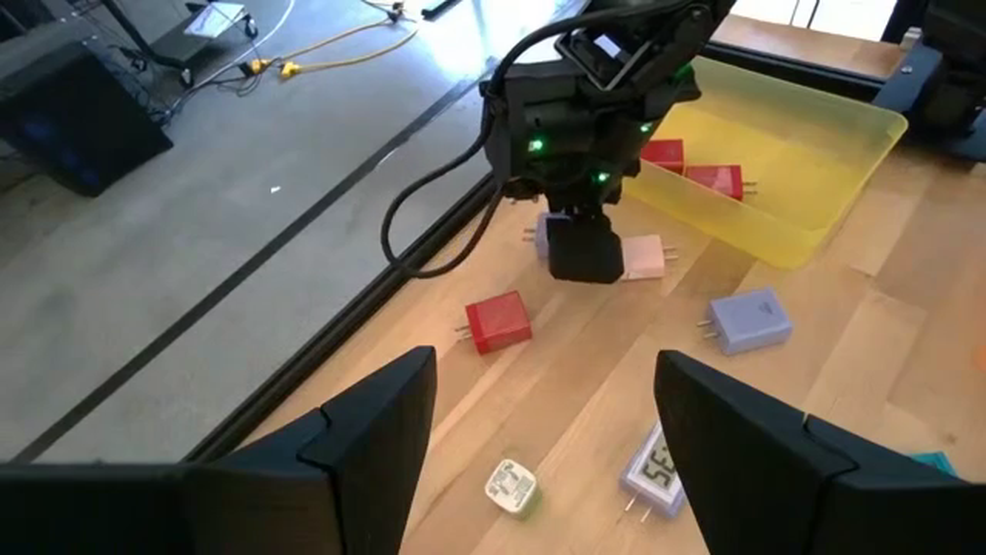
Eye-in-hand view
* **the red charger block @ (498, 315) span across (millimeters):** 55
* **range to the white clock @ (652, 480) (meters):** 0.355
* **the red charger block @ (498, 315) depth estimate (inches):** 18.8
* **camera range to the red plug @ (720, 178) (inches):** 20.7
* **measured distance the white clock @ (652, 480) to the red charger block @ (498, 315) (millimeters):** 198
